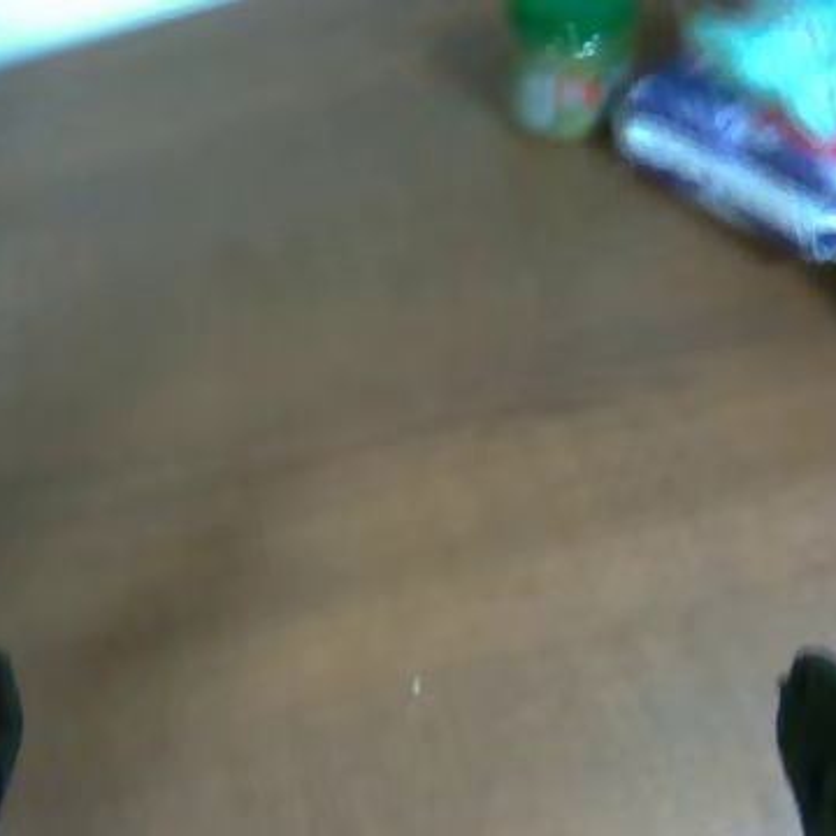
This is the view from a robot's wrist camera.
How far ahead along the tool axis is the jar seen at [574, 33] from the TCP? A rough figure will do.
Approximately 37cm

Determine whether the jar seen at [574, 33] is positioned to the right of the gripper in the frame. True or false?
True

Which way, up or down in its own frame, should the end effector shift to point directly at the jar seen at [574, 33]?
Up

